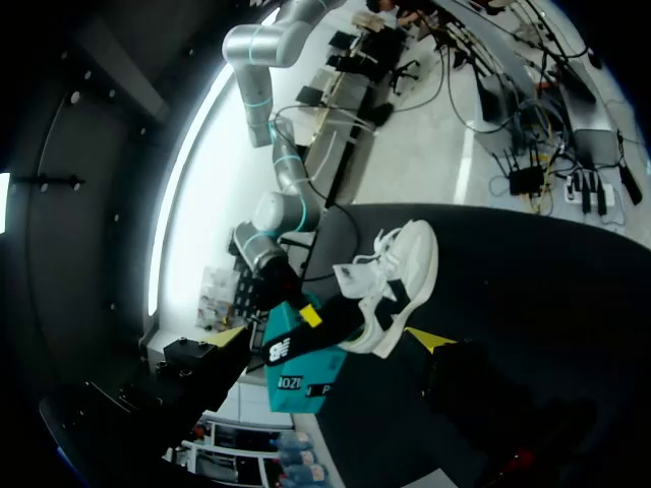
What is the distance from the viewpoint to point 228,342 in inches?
3.31

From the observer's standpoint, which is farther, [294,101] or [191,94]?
[294,101]

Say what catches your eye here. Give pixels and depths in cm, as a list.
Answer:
- sneaker (398,276): 35.1 cm

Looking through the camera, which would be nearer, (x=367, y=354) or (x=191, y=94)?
(x=367, y=354)

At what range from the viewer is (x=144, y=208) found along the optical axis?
2.278 m

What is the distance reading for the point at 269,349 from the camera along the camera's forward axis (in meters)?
0.397

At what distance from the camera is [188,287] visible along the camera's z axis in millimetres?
2969

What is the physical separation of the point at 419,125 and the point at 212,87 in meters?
2.807

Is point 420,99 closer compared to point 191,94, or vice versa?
point 420,99

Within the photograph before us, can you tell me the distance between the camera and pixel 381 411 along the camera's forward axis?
1.102 feet

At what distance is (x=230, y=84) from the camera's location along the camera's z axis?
97.35 inches

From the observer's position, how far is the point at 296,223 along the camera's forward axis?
0.555m

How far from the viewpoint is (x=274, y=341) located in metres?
0.404

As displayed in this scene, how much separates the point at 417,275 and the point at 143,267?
364.7 centimetres

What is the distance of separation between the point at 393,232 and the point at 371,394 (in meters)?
0.351

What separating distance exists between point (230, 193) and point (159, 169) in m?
1.222

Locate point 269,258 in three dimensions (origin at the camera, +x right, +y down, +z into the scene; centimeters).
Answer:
(-13.2, 2.1, 48.4)

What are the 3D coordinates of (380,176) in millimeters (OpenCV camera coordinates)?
(608, -812, 2237)
